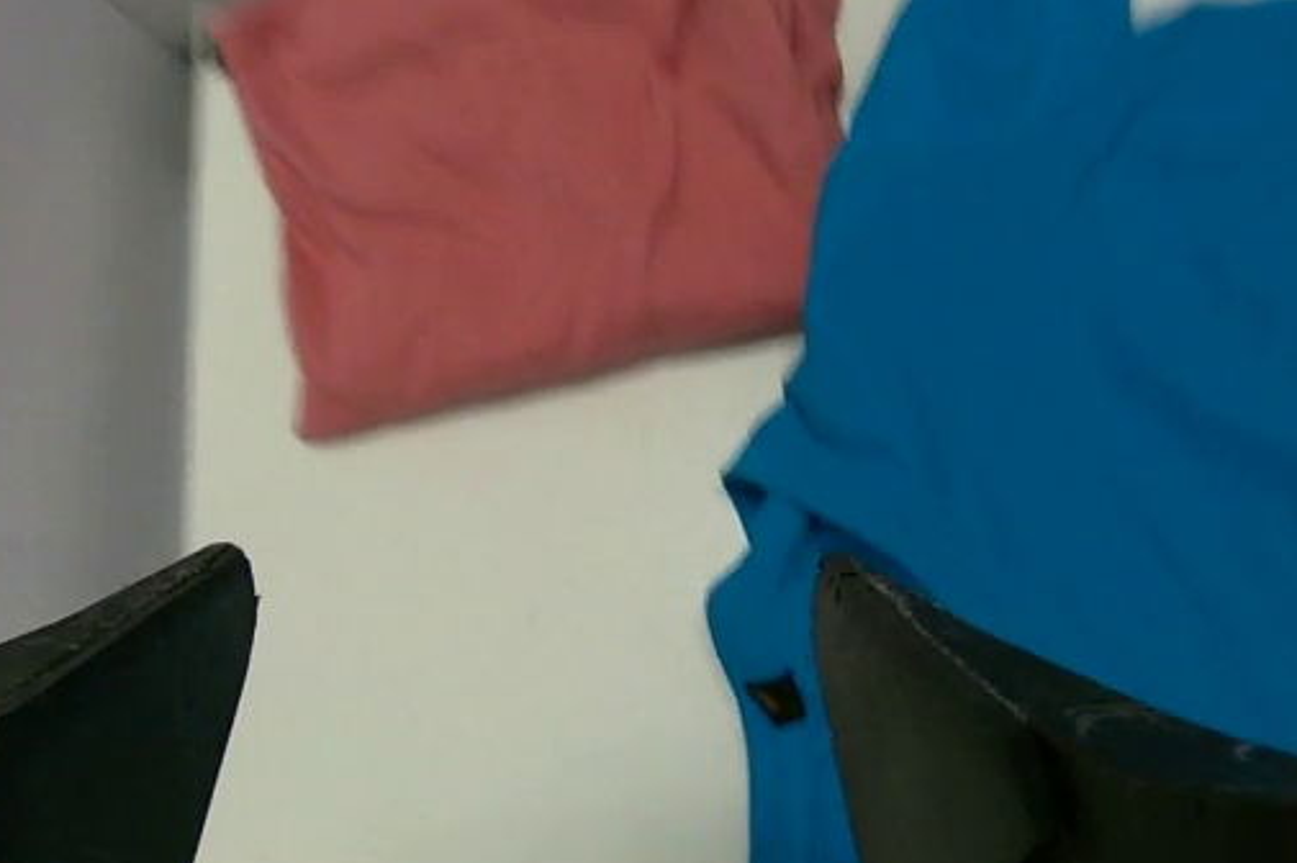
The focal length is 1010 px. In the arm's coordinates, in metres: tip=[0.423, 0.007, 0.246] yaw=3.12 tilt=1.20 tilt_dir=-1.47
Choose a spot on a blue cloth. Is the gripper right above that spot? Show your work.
Blue cloth: pixel (1092, 396)
Going straight down, the gripper lands at: (743, 684)
Error right in the image ≈ 0.122 m
Error up in the image ≈ 0.095 m
Image right, in the arm's axes = (cos(yaw), sin(yaw)) = (cos(3.12), sin(3.12)) = (-1.000, 0.022)
Image up, in the arm's axes = (-sin(yaw), cos(yaw)) = (-0.022, -1.000)
Move = error right × image right + error up × image up = 0.122 × (-1.000, 0.022) + 0.095 × (-0.022, -1.000) = (-0.124, -0.092) m
New position = tip + move = (0.423, 0.007) + (-0.124, -0.092) = (0.299, -0.085) m
Distance to move = √((-0.124)² + (-0.092)²) = 0.154 m
Lined up (within 0.02 m)? 0.154 ≥ 0.02, so no
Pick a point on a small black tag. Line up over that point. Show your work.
Small black tag: pixel (779, 699)
Going straight down, the gripper lands at: (743, 684)
Error right in the image ≈ 0.011 m
Error up in the image ≈ -0.005 m
Image right, in the arm's axes = (cos(yaw), sin(yaw)) = (cos(3.12), sin(3.12)) = (-1.000, 0.022)
Image up, in the arm's axes = (-sin(yaw), cos(yaw)) = (-0.022, -1.000)
Move = error right × image right + error up × image up = 0.011 × (-1.000, 0.022) + (-0.005) × (-0.022, -1.000) = (-0.011, 0.005) m
New position = tip + move = (0.423, 0.007) + (-0.011, 0.005) = (0.412, 0.012) m
Distance to move = √((-0.011)² + 0.005²) = 0.012 m
Lined up before moving (within 0.02 m)? 0.012 < 0.02, so yes
